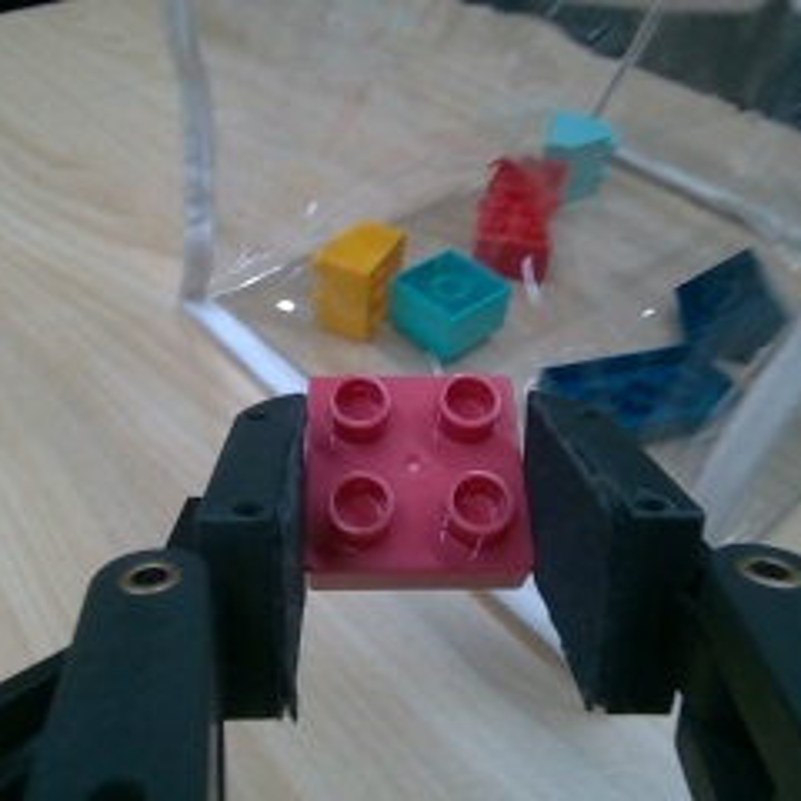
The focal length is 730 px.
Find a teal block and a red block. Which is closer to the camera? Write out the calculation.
Teal block: at (448, 292), depth ≈ 26.9 cm
Red block: at (418, 508), depth ≈ 10.5 cm
Comparison: 10.5 < 26.9
Answer: red block
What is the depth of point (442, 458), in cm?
11.3
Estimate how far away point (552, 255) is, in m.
0.319
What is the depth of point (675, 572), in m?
0.073
